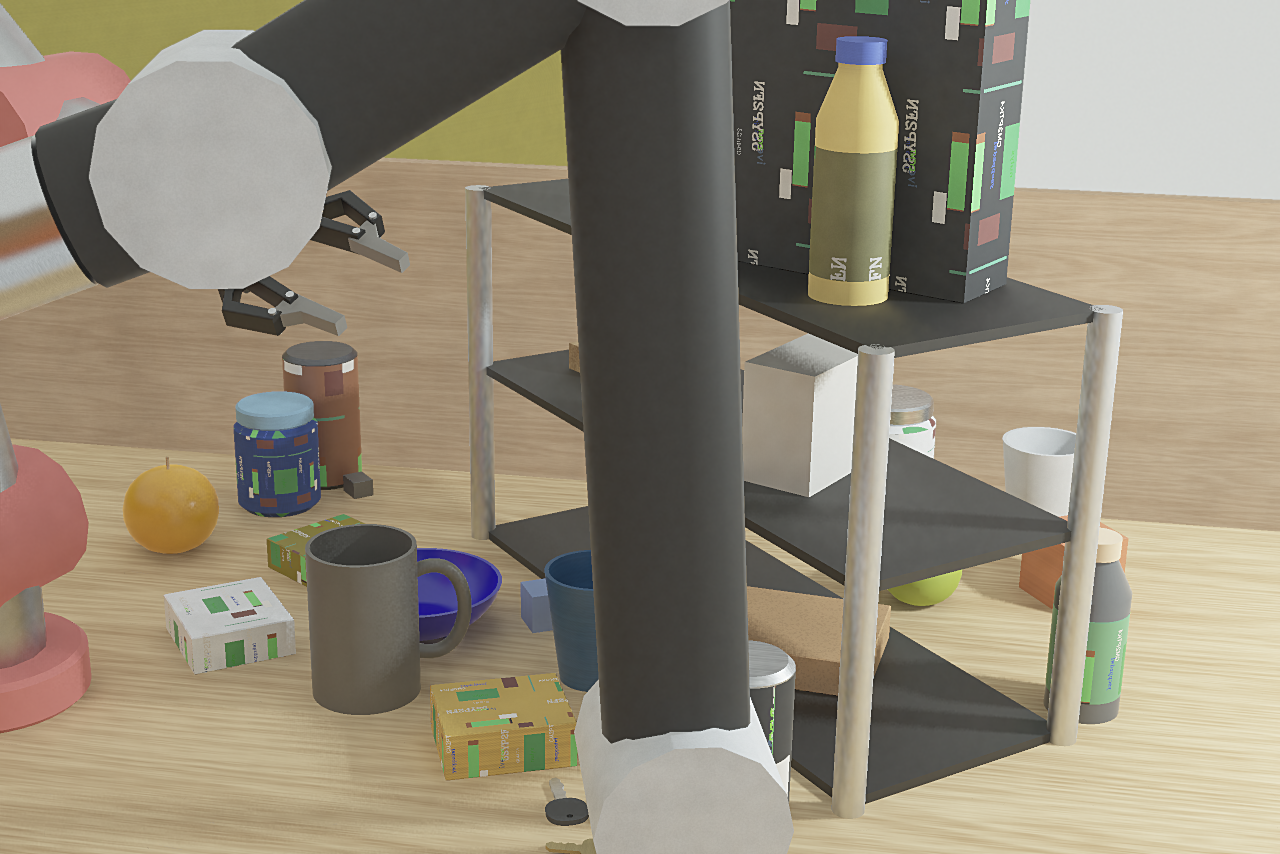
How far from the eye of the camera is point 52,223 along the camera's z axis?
757 millimetres

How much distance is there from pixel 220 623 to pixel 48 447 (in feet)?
1.67

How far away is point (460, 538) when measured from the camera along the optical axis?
1.49m

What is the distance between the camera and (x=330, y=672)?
1195mm

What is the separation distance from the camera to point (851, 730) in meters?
1.07

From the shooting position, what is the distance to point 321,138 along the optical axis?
75.6 cm

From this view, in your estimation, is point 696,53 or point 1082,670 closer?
point 696,53

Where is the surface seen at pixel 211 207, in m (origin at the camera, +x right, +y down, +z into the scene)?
(-0.181, -0.093, 0.749)

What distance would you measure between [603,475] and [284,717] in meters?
0.46

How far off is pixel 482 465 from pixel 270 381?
55.6 centimetres

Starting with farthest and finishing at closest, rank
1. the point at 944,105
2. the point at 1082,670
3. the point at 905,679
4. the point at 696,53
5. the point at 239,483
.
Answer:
1. the point at 239,483
2. the point at 905,679
3. the point at 1082,670
4. the point at 944,105
5. the point at 696,53

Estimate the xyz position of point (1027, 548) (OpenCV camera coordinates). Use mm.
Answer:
(242, 76, 1112)

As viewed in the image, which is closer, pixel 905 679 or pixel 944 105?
pixel 944 105

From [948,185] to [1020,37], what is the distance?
100 mm

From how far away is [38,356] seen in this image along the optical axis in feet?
6.49

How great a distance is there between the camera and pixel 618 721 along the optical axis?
87.5 cm

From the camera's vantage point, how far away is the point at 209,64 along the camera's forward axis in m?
0.73

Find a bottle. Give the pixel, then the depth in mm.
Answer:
(854, 179), 1059 mm
